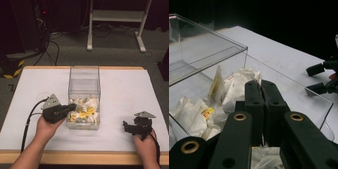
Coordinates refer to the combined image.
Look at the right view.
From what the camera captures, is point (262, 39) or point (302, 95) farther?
point (262, 39)

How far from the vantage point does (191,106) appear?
194mm

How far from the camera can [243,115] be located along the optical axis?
0.241 feet

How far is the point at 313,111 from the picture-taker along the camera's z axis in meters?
0.21

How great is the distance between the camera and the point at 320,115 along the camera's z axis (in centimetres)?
20.3

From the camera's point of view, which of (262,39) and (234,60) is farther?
(262,39)

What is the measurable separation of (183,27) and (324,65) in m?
0.34

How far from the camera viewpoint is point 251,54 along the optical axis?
0.46m

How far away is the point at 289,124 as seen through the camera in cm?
6.8

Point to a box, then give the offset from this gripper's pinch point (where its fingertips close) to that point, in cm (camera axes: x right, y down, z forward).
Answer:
(182,53), offset (-17.1, -8.3, 24.1)

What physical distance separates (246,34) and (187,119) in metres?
0.46

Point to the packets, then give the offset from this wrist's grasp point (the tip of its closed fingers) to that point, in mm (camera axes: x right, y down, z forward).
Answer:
(235,84), offset (-28, -7, 102)

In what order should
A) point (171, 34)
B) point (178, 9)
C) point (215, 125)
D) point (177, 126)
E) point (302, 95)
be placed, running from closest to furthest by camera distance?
1. point (177, 126)
2. point (215, 125)
3. point (302, 95)
4. point (171, 34)
5. point (178, 9)

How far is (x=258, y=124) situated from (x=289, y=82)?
14.1cm

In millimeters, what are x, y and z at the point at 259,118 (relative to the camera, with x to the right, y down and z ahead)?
(3, 18, 81)

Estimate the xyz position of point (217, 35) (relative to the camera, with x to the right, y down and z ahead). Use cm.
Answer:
(-6.3, -8.5, 26.3)

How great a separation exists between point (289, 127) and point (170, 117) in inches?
4.22

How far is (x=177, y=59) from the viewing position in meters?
0.36

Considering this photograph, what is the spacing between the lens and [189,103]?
7.85 inches
